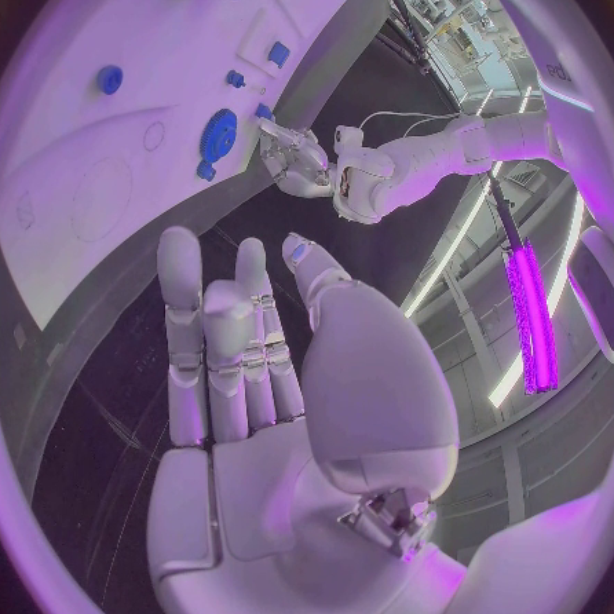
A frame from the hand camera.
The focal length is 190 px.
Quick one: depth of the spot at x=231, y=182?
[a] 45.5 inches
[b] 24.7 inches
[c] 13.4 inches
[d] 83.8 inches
c
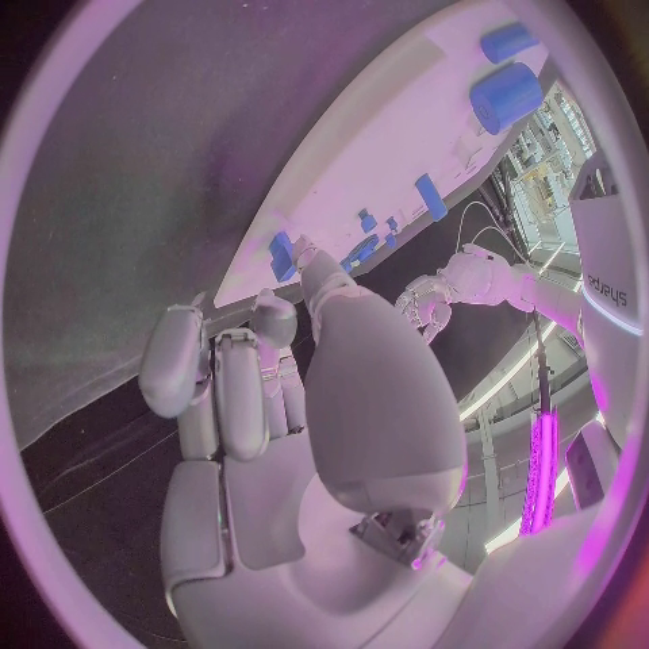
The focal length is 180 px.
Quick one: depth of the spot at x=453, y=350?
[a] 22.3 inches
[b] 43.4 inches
b
